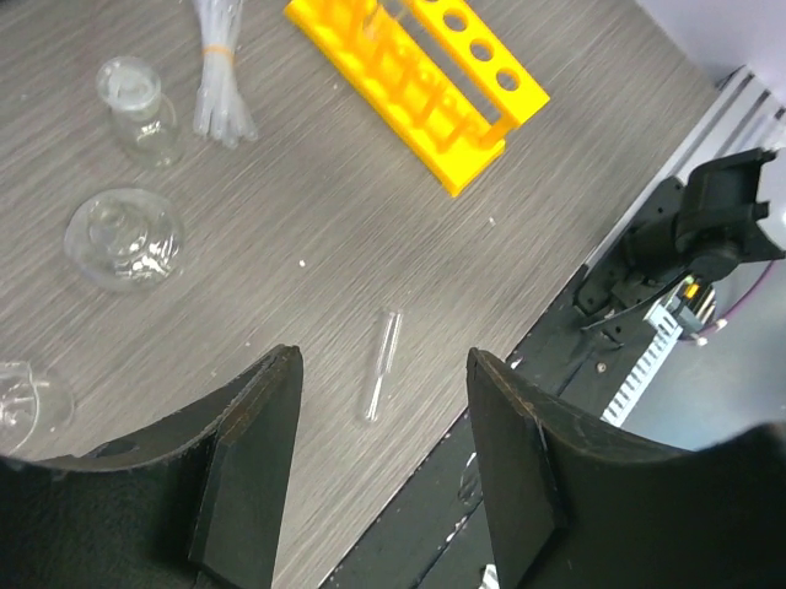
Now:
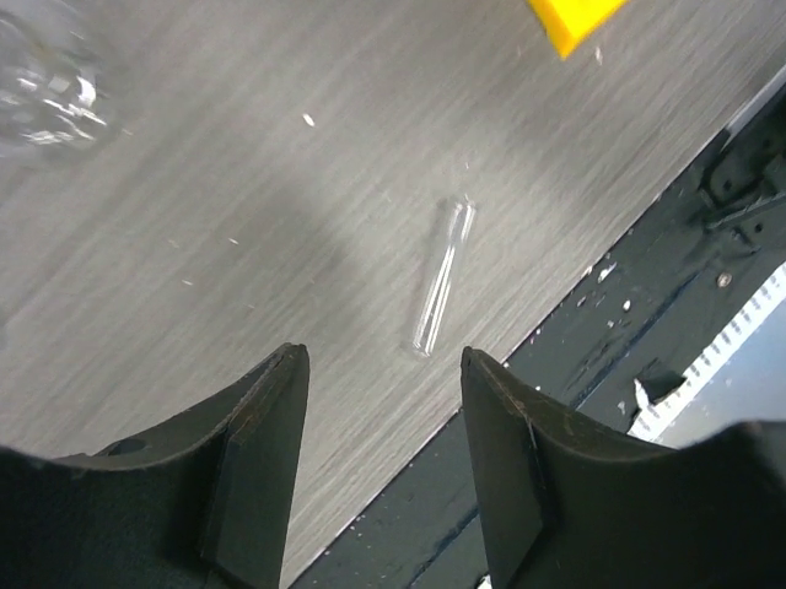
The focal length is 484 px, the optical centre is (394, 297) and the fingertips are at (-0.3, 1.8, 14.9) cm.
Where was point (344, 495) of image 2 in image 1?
[325, 547]
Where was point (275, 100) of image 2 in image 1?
[279, 250]
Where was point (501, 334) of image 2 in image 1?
[442, 411]
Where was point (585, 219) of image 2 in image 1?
[495, 326]
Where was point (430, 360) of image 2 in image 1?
[390, 430]
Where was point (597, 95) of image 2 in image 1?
[494, 245]
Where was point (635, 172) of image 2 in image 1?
[527, 293]
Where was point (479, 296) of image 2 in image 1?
[424, 382]
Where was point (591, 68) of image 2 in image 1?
[488, 228]
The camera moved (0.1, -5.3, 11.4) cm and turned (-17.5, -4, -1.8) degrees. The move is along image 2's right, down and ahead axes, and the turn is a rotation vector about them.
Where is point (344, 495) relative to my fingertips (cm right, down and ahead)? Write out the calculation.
Match in image 1: (325, 547)
Lens distortion: small
Without the rotation = (325, 547) rotated by (17.5, 4, 1.8) degrees = (360, 378)
Disparity in y = 378 - 495 = -117 px
Pixels from centre = 378 - 297 = 81 px
Depth = (focal length * move down - pixels from centre * move ahead) / disparity = (484 * (-5.3) - 81 * 11.4) / (-117) = (-2565.2 - 923.4) / (-117) = -3488.6 / (-117) = 29.8 cm
Right of the camera = (x - centre x) * depth / focal length = (344 - 394) * 29.8 / 484 = -3.1 cm
Down from the camera = (y - centre y) * depth / focal length = (495 - 297) * 29.8 / 484 = 12.2 cm
From the fingertips = (right, down, depth) - fingertips = (-3.1, 12.2, 29.8) - (-0.3, 1.8, 14.9) = (-2.8, 10.4, 14.9) cm
Between the fingers? no
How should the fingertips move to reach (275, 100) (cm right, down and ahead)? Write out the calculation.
Match in image 1: (279, 250)
Lens distortion: small
Without the rotation = (279, 250) rotated by (17.5, 4, 1.8) degrees = (311, 90)
Disparity in x = 311 - 275 = 36 px
Pixels from centre = 311 - 394 = -83 px
Depth = (focal length * move right - pixels from centre * move ahead) / disparity = (484 * 0.1 - (-83) * 11.4) / 36 = (48.4 - (-946.2)) / 36 = 994.6 / 36 = 27.6 cm
Right of the camera = (x - centre x) * depth / focal length = (275 - 394) * 27.6 / 484 = -6.8 cm
Down from the camera = (y - centre y) * depth / focal length = (100 - 297) * 27.6 / 484 = -11.2 cm
From the fingertips = (right, down, depth) - fingertips = (-6.8, -11.2, 27.6) - (-0.3, 1.8, 14.9) = (-6.5, -13.0, 12.7) cm
Between the fingers? no
